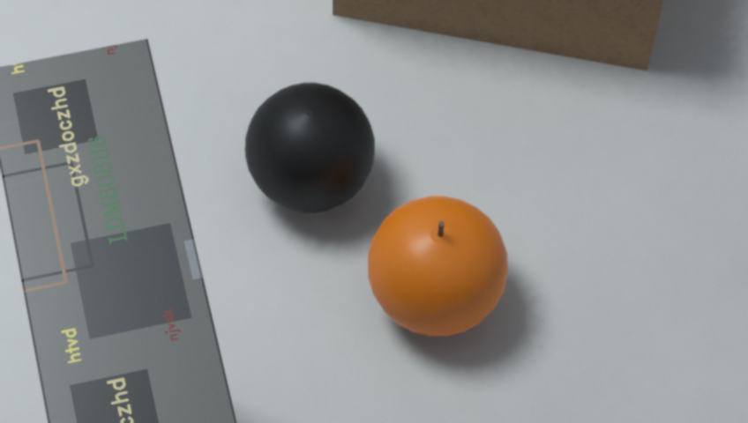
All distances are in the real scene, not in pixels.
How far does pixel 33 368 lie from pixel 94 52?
0.284m

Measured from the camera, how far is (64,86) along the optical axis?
0.727m

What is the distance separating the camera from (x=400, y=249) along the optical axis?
955 mm

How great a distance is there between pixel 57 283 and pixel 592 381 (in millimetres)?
357

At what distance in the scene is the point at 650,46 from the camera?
104.6 centimetres

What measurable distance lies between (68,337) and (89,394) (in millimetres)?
21

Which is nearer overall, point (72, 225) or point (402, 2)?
point (72, 225)

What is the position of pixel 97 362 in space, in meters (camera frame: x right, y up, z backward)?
(-0.085, -0.047, -0.678)

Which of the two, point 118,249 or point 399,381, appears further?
point 399,381

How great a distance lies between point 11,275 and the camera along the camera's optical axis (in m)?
1.006

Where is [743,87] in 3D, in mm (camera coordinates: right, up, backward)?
(178, 60, -1062)

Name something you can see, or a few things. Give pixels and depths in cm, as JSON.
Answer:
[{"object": "ball", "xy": [310, 147], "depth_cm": 97.7}]

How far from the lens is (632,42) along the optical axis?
3.433ft

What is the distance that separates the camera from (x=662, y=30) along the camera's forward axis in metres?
1.077

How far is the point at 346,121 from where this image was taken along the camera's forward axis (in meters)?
0.985

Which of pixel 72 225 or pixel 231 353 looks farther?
pixel 231 353

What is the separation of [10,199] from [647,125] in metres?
0.426

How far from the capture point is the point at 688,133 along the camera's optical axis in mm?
1049
